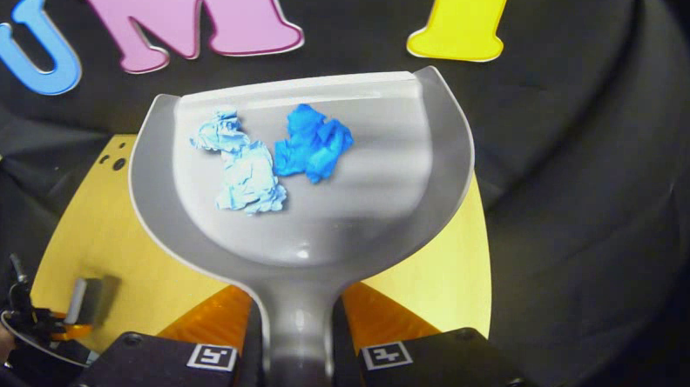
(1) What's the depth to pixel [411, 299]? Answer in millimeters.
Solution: I'd say 398 mm.
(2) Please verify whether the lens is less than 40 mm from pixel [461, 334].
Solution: Nope.
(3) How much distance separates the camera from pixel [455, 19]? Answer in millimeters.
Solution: The depth is 269 mm.
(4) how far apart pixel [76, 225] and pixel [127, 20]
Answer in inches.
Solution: Looks like 22 in.
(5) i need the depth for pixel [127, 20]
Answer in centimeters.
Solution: Approximately 22 cm.
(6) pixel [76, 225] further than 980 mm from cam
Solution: Nope.
